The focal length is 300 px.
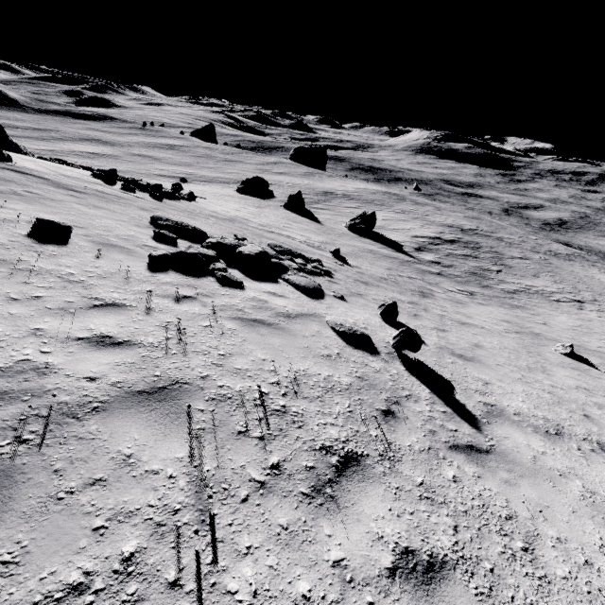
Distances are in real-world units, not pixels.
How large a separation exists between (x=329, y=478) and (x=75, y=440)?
2375mm

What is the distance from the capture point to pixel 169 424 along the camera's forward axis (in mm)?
3035

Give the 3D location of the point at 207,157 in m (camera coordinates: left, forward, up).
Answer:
(23.22, 73.94, 35.47)

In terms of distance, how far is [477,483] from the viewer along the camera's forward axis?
3.89 metres

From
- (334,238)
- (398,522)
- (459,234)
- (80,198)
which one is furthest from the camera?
(459,234)

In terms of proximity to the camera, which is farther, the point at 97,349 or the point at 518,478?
the point at 518,478

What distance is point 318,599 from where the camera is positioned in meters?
2.16

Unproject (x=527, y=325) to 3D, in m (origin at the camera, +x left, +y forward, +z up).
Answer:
(-11.12, 14.98, -1.15)

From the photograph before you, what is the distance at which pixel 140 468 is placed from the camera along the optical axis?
2.55 metres

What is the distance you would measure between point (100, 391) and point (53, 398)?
37 centimetres

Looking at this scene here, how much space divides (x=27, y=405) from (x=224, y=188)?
44229 millimetres

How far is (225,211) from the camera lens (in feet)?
65.2

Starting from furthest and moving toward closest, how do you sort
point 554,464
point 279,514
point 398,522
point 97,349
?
point 554,464
point 97,349
point 398,522
point 279,514

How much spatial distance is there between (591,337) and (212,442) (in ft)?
68.0

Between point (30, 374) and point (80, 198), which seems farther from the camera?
point (80, 198)

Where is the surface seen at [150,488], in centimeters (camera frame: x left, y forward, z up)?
(123, 245, -150)

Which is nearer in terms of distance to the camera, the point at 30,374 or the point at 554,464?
the point at 30,374

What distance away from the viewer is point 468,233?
122 feet

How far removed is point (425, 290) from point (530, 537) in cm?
1377

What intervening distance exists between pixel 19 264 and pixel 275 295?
15.7 feet

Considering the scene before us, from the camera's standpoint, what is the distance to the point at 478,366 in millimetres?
8008

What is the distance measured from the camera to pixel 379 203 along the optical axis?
46.3 m

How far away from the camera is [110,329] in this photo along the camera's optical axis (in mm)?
4137
